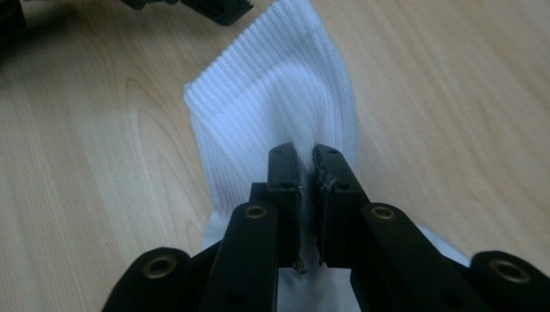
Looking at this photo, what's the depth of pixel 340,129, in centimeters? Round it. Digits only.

14

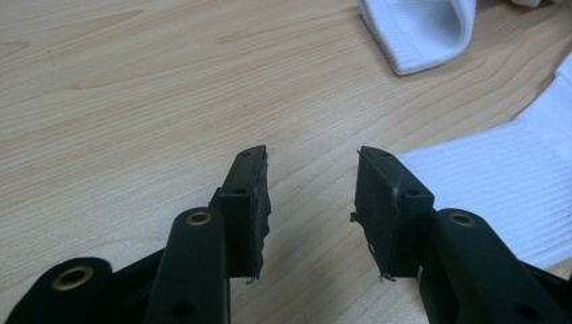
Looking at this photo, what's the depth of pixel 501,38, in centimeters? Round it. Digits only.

20

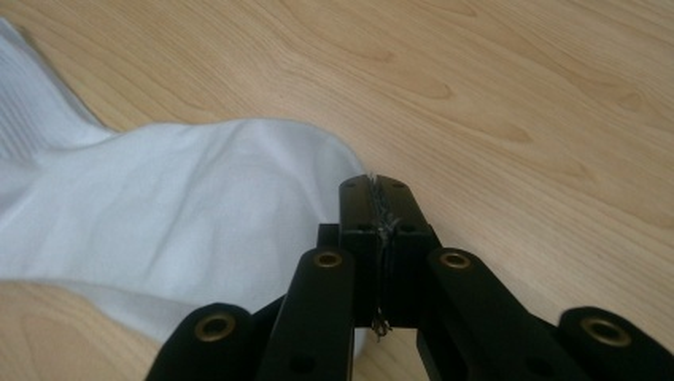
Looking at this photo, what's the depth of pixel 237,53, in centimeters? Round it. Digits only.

21

